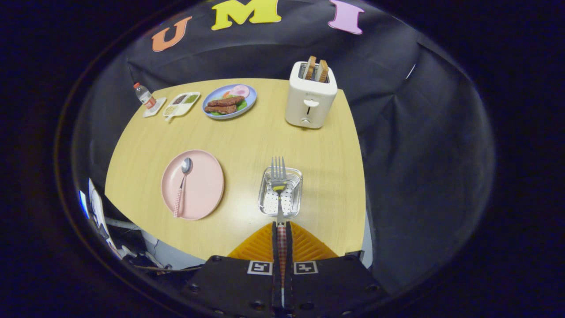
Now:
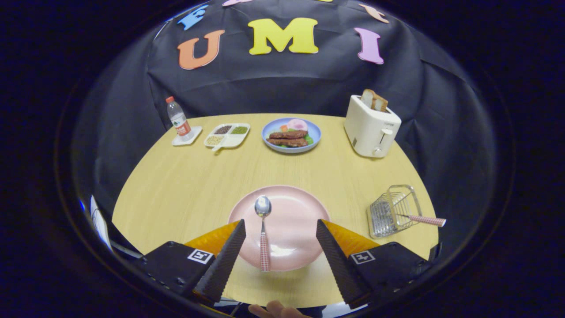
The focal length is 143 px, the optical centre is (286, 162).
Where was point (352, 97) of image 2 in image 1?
[295, 64]
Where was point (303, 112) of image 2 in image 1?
[259, 76]
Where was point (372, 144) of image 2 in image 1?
[298, 114]
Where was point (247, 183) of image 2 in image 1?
[183, 147]
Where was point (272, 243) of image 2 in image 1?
[186, 194]
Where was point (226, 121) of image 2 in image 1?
[184, 91]
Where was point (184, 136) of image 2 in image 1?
[152, 108]
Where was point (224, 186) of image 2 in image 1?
[169, 150]
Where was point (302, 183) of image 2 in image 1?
[219, 147]
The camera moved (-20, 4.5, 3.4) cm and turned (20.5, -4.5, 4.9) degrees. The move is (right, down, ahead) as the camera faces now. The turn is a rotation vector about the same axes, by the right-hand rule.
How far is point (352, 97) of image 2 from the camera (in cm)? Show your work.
In image 1: (295, 64)
Lens distortion: too large to triangulate
Depth by eye ≈ 42.3 cm
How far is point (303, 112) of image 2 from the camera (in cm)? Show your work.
In image 1: (259, 76)
Lens distortion: too large to triangulate
Depth by eye ≈ 71.5 cm
